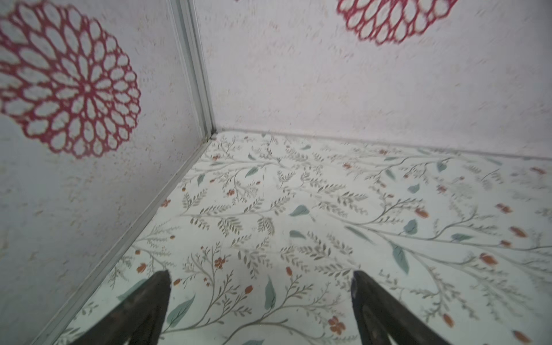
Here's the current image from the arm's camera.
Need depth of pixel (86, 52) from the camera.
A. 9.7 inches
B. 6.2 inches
A. 9.7 inches
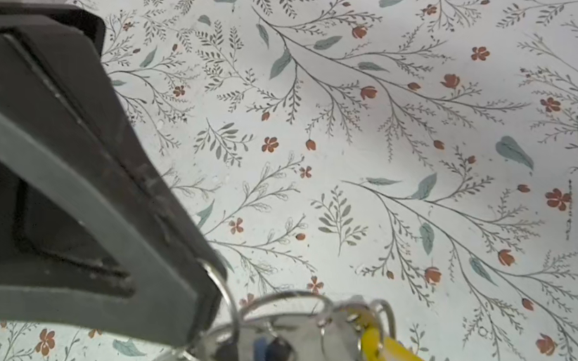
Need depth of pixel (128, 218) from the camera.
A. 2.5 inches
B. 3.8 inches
B. 3.8 inches
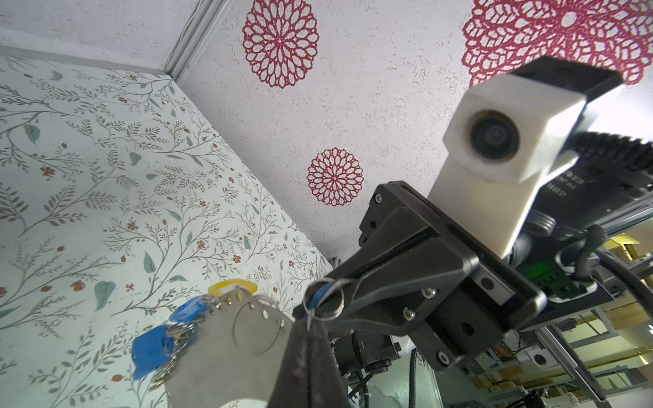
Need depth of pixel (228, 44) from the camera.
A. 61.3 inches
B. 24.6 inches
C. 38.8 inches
B. 24.6 inches
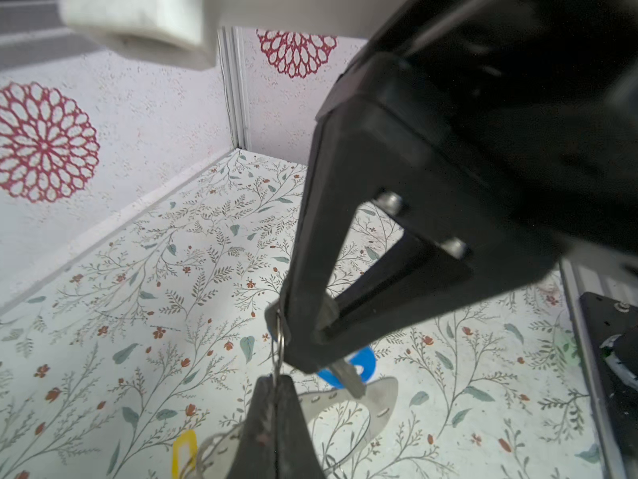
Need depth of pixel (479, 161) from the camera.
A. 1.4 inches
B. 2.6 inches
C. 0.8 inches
B. 2.6 inches
